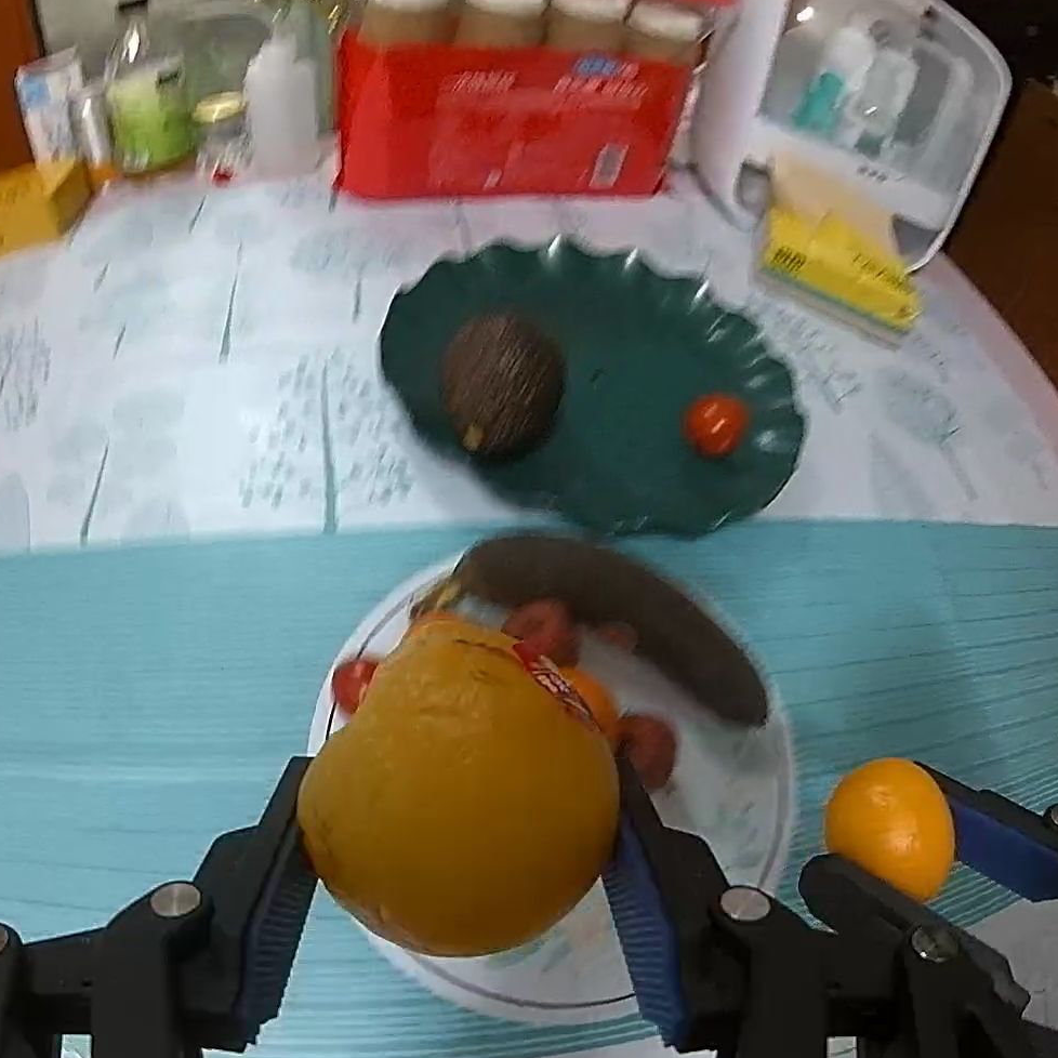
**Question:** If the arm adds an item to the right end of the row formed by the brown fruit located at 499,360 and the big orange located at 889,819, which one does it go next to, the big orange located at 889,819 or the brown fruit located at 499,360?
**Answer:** The big orange.

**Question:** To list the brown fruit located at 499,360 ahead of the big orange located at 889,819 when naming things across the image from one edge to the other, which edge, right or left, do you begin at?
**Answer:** Left.

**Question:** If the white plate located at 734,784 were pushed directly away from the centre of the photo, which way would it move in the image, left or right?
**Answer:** Right.

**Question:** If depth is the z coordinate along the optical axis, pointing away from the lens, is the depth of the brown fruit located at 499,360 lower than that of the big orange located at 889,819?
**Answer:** No.

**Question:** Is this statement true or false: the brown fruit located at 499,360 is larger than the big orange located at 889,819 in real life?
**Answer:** True.

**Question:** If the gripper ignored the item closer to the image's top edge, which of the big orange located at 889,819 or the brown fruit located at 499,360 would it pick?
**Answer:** The big orange.

